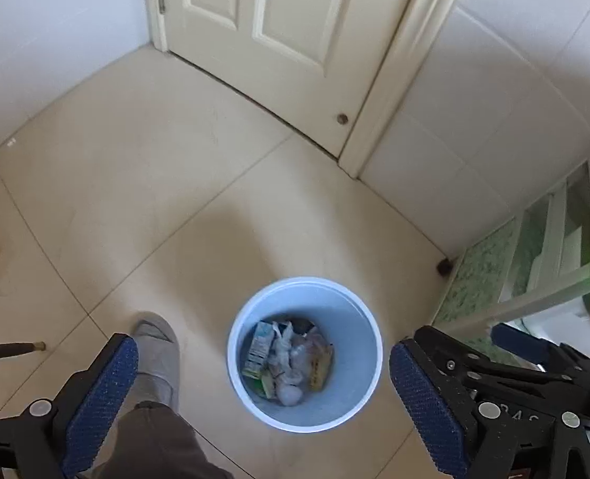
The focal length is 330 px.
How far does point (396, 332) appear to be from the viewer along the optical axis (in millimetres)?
743

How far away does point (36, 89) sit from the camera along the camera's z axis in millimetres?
656

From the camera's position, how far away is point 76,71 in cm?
73.0

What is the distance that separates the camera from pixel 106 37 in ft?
2.37

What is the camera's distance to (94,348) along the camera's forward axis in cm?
58.6

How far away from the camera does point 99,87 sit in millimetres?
795
